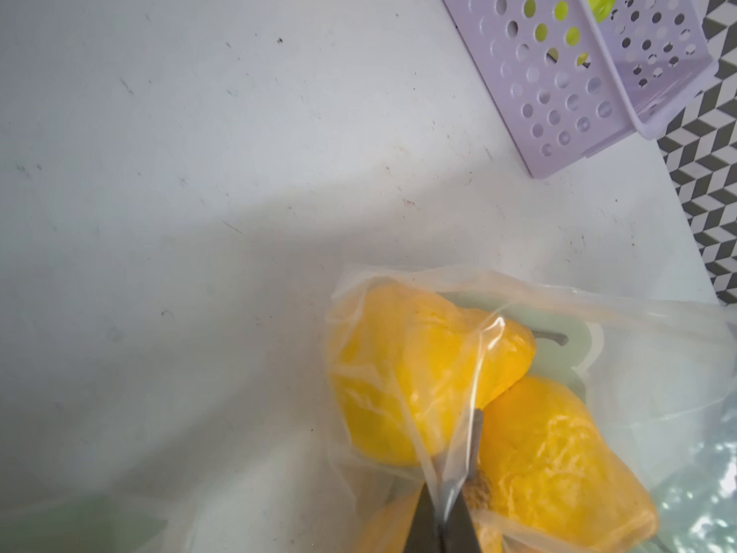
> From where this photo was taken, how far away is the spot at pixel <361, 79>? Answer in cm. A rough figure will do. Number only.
20
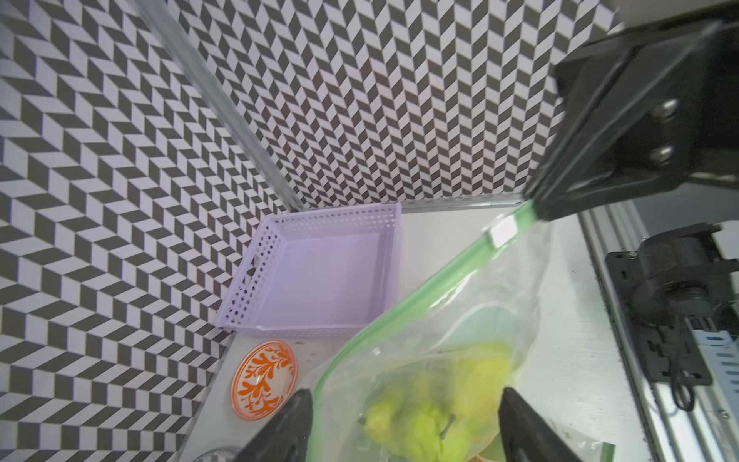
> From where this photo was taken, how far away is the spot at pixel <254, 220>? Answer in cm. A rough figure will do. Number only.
62
